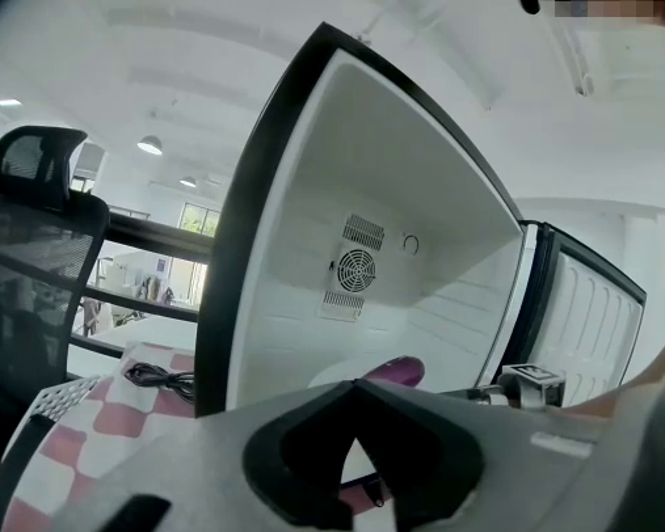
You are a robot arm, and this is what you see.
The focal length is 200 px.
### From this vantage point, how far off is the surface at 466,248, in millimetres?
362

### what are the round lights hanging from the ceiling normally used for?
lighting up the room

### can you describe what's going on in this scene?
a gripper is in front of an open, mostly empty white compartment with a black outer edge, and there's something purple near the bottom of it. to the left there's a pink and white checkered surface with a coiled black cable and a black mesh chair. behind that is a bright room with white walls, ceiling lights and windows.

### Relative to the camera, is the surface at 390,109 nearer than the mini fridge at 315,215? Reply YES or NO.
YES

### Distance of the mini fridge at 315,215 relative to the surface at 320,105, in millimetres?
213

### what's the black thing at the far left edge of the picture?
a mesh office chair

